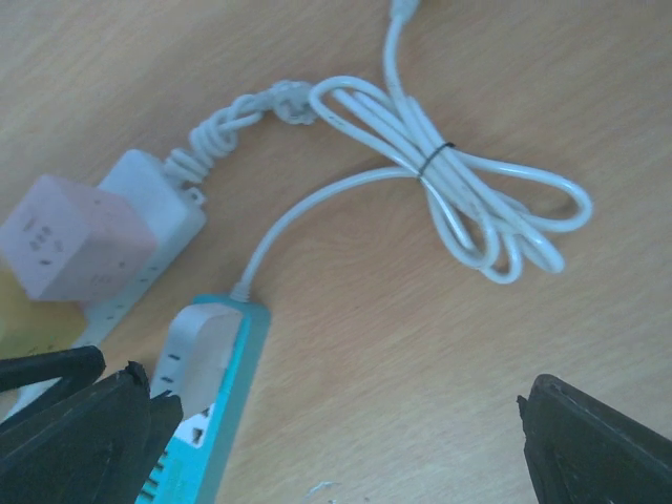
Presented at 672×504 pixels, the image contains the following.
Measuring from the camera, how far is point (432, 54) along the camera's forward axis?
28.2cm

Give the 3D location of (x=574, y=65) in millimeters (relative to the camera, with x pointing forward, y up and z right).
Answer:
(255, 114, 151)

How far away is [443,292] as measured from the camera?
0.264 meters

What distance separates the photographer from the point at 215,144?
299 mm

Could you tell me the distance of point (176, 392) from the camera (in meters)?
0.216

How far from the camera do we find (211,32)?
33.7 centimetres

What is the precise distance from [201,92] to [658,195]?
1.069 feet

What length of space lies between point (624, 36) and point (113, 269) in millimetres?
355

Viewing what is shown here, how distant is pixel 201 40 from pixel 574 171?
0.983 feet

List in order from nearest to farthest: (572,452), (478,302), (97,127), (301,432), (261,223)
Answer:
1. (572,452)
2. (478,302)
3. (301,432)
4. (261,223)
5. (97,127)

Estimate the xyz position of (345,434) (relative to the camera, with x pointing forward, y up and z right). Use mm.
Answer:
(273, -123, 9)

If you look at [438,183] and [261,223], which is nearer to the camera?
[438,183]

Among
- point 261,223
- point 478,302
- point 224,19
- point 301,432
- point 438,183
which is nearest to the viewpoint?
point 438,183

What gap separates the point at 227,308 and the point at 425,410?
13.9cm

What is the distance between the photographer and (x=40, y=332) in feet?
0.903

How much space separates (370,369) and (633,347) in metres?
0.154

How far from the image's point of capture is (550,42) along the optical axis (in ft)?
0.853

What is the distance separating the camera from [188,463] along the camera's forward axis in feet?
0.887

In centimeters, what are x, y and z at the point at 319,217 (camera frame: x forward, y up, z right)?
(29.4, 2.2, -0.9)

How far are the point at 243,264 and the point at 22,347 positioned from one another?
0.152m

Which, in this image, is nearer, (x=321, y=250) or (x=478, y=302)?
(x=478, y=302)

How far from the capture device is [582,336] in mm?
239

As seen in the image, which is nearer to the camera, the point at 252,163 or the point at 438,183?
the point at 438,183
